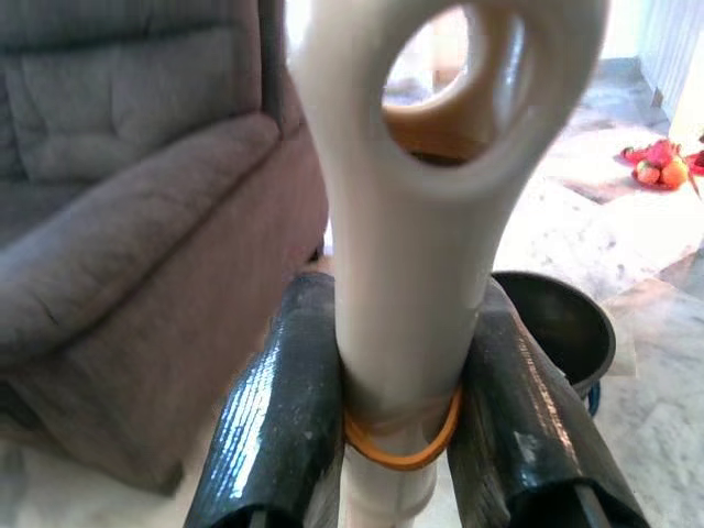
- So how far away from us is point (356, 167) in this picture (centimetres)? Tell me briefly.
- The z-distance from the camera to point (356, 167) is 5.8 cm.
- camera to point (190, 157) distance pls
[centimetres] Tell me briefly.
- In camera coordinates, point (190, 157) has a depth of 82.4 cm.
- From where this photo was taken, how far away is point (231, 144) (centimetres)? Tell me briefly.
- The camera depth at point (231, 144) is 86.9 cm.
